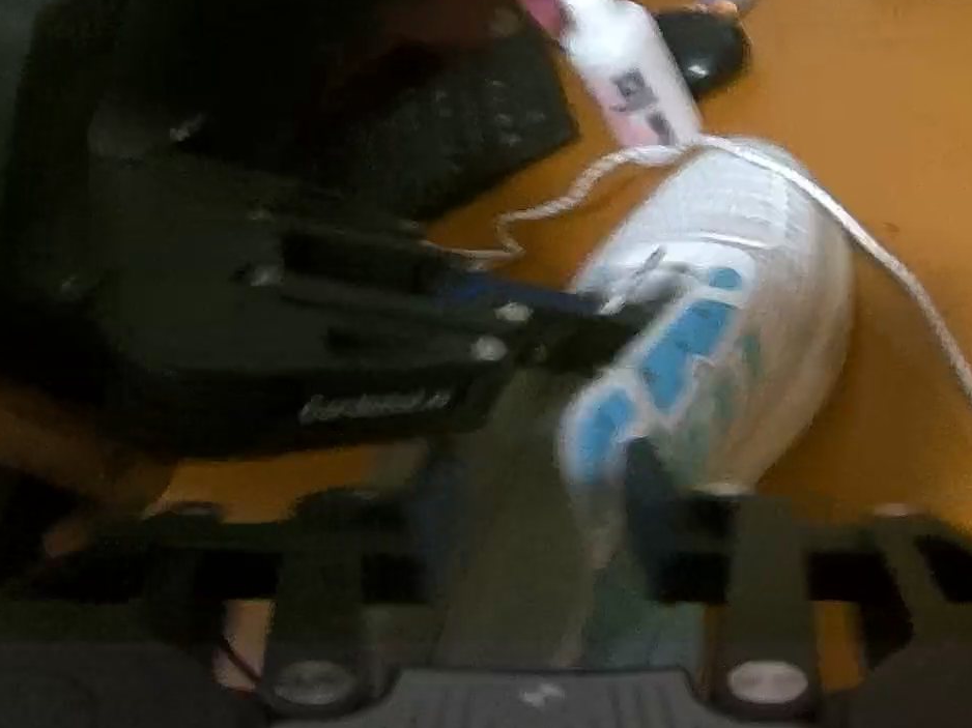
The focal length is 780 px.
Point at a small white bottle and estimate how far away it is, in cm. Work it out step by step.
Pixel: (621, 56)
Edges: (582, 79), (660, 35)
Span in pixels = √((660 - 582)² + (79 - 35)²) = 90 px
Real span ≈ 4.3 cm
Distance from the camera = focal length × real span / span in pixels = 780 × 4.3 / 90 = 37.3 cm
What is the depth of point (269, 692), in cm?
5.3
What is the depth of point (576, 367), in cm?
21.2
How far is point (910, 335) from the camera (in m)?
0.265
